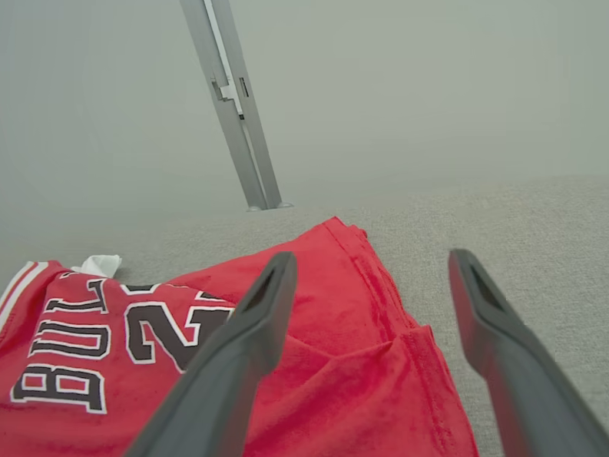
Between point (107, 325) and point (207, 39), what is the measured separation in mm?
591

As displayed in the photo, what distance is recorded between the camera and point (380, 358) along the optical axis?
0.21 m

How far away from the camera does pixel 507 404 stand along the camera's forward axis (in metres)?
0.06

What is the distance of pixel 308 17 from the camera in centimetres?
66.5

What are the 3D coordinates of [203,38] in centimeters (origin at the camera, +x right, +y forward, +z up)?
(-17.9, 71.1, 34.2)

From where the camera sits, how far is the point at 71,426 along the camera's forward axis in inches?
9.57

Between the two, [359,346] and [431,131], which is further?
[431,131]

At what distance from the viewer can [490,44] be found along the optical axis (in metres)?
0.64

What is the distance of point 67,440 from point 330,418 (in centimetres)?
15.8

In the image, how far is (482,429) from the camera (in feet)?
0.63

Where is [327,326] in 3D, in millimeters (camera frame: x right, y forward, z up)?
(17, 267, -69)

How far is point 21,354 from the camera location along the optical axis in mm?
311

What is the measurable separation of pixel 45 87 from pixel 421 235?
2.611 ft

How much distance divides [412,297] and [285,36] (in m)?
0.57

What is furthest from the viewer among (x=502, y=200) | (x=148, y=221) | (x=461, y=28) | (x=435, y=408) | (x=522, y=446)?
(x=148, y=221)

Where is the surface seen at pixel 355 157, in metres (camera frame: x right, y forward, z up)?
(0.106, 0.776, 0.146)

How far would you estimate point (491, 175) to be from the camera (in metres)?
0.75

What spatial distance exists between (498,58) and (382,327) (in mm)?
623

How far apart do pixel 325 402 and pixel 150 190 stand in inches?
30.32

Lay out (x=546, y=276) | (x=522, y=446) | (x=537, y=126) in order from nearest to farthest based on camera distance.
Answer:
(x=522, y=446), (x=546, y=276), (x=537, y=126)

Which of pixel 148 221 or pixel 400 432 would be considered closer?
pixel 400 432

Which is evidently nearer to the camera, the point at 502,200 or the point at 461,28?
the point at 502,200

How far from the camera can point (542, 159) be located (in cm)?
72.3
